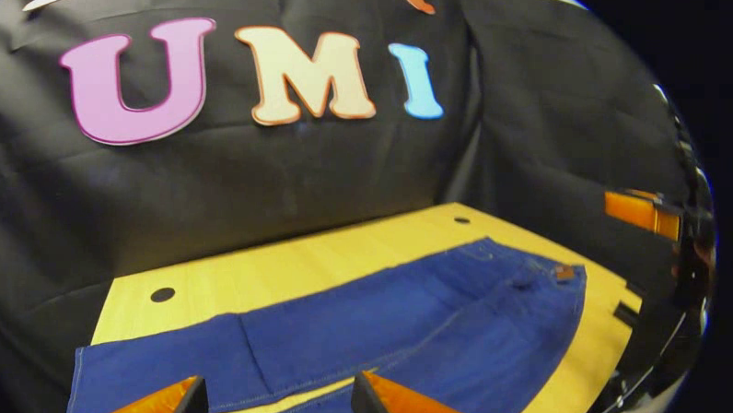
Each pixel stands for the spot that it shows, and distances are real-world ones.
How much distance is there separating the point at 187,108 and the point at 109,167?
21.1 cm

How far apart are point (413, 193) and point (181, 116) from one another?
2.244ft

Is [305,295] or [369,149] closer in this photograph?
[305,295]

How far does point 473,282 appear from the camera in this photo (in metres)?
0.540

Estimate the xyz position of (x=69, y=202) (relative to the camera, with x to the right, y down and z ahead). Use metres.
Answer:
(-0.582, -0.047, 0.371)

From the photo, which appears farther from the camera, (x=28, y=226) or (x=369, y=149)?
(x=369, y=149)

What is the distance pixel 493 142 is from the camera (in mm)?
1147

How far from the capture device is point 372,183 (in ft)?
2.661

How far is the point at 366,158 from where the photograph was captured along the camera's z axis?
780 millimetres

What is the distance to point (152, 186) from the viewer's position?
48.3cm

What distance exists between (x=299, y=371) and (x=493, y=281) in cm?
42.4

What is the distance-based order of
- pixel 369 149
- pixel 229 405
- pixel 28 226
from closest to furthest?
1. pixel 229 405
2. pixel 28 226
3. pixel 369 149

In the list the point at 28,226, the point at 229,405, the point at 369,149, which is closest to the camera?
the point at 229,405

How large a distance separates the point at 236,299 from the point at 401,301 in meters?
0.297

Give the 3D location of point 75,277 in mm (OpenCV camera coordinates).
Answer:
(-646, 156, 401)

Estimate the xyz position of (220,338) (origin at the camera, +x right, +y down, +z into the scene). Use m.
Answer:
(-0.200, 0.212, 0.340)

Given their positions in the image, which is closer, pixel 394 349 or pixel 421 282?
pixel 394 349

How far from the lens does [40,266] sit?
33.1 cm

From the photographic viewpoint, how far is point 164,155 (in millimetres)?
484

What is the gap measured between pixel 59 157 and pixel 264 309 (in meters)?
0.554

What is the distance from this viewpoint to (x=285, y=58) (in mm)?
591

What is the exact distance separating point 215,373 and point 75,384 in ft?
0.758

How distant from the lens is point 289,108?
614 millimetres
